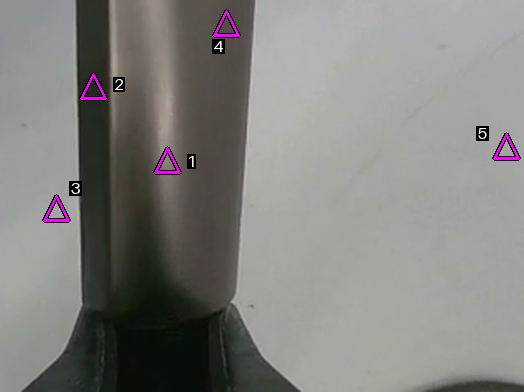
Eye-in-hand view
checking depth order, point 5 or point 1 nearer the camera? point 1
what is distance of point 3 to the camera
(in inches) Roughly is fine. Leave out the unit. 13
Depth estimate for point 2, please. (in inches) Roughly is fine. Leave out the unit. 4
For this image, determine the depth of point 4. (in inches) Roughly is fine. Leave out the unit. 5
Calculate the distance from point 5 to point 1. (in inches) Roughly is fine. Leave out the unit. 16
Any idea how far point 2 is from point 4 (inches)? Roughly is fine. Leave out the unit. 1
